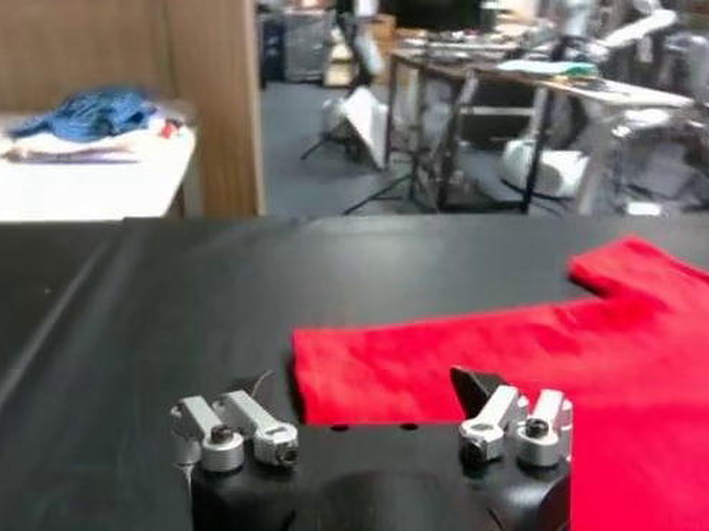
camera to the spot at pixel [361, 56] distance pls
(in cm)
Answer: 351.2 cm
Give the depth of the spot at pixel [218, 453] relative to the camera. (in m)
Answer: 0.147 m
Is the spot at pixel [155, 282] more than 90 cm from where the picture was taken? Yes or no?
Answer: No
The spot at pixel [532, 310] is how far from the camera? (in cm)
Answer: 44.0 cm
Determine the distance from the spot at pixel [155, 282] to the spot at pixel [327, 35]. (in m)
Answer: 5.681 m
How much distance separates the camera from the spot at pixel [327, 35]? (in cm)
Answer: 547.3 cm
